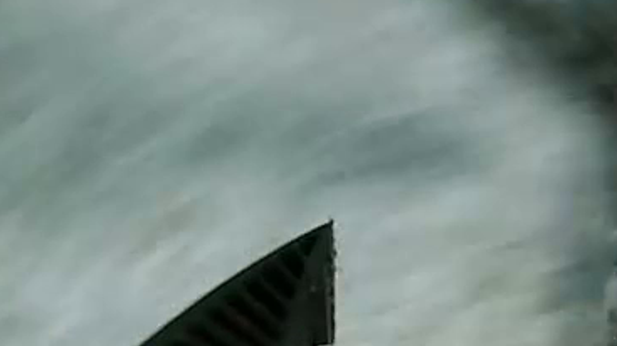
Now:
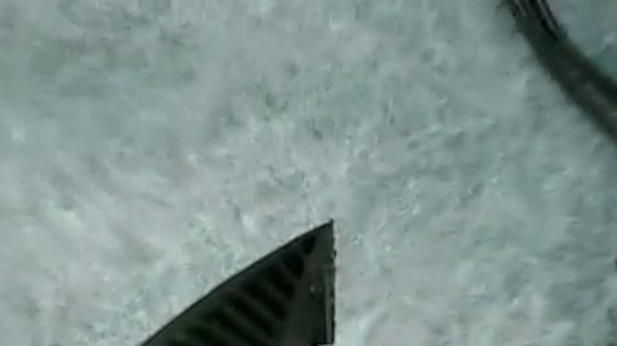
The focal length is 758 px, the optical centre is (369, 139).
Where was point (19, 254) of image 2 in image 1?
out of view
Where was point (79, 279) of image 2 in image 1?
out of view
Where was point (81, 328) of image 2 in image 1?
out of view
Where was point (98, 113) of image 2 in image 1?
out of view
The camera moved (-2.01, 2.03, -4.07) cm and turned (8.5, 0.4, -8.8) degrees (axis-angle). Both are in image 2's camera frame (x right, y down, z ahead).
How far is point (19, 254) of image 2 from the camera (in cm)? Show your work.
Same point in image 1: out of view, so can't triangulate
Estimated depth ≈ 19.9 cm
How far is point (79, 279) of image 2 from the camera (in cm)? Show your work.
Same point in image 1: out of view, so can't triangulate
Estimated depth ≈ 20.1 cm
